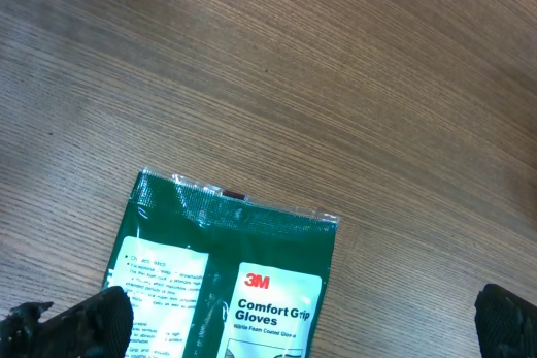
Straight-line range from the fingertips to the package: 12.8 centimeters.
